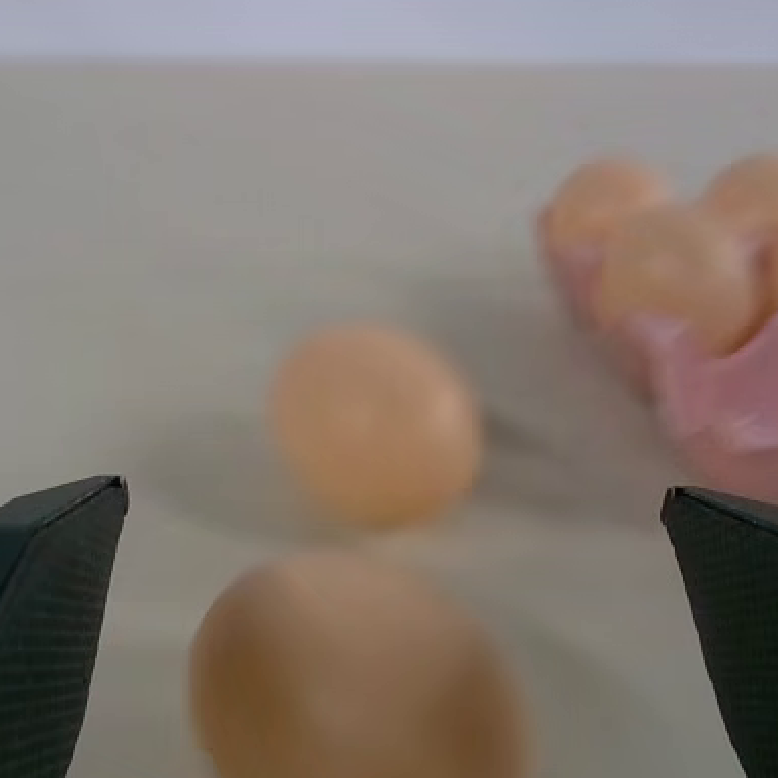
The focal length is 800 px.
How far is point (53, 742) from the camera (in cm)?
7.7
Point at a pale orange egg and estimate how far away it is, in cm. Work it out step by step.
Position in the image: (673, 264)
Opposite edges: (607, 257), (761, 293)
Apparent size = √((761 - 607)² + (293 - 257)²) = 158 px
Physical size ≈ 3.9 cm
Distance from the camera = focal length · physical size / apparent size = 800 · 3.9 / 158 = 19.7 cm
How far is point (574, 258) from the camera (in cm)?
23.1
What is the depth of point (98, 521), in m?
0.09
